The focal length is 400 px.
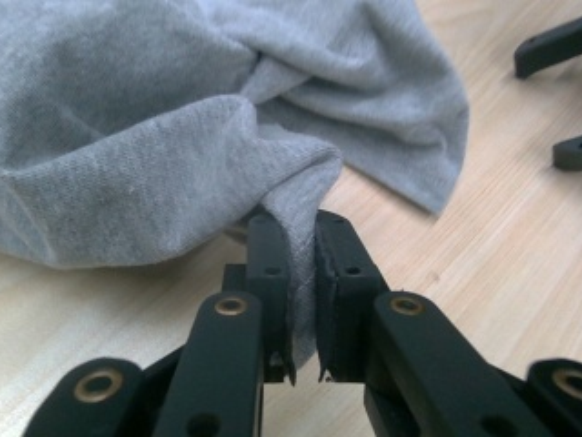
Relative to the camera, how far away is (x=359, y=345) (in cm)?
8.1

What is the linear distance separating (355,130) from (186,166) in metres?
0.11

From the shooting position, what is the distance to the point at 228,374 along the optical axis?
0.180 feet

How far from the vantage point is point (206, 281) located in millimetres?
159

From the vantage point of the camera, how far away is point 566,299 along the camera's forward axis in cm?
19.3

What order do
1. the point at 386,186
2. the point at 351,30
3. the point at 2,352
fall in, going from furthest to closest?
1. the point at 386,186
2. the point at 351,30
3. the point at 2,352

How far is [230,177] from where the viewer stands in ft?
0.36

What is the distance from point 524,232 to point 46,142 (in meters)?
0.21

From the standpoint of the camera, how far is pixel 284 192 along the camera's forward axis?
0.364ft

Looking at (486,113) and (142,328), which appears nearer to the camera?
(142,328)

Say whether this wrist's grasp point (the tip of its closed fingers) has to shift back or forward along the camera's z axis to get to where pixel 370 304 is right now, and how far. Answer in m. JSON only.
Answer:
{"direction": "back", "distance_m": 0.037}

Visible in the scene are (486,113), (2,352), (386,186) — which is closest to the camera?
(2,352)

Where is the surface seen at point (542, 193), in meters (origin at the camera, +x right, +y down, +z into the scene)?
(0.134, -0.013, 0.221)

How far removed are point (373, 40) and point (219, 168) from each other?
4.28 inches

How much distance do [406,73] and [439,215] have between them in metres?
0.07

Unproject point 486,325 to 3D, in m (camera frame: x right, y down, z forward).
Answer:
(0.084, 0.046, 0.178)

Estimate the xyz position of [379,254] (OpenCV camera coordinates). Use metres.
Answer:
(0.039, 0.016, 0.183)

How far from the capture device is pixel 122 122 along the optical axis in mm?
127

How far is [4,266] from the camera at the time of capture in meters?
0.14

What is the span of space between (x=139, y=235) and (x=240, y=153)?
0.118ft

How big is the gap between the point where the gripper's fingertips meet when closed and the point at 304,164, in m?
0.02

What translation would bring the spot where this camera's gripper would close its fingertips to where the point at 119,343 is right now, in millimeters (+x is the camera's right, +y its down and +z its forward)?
(-64, 39, 28)

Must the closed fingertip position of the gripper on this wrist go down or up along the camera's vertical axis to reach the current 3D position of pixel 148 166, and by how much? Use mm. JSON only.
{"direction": "up", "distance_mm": 21}

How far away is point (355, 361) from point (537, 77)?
266 mm

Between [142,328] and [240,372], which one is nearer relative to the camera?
[240,372]

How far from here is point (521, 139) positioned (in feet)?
0.78
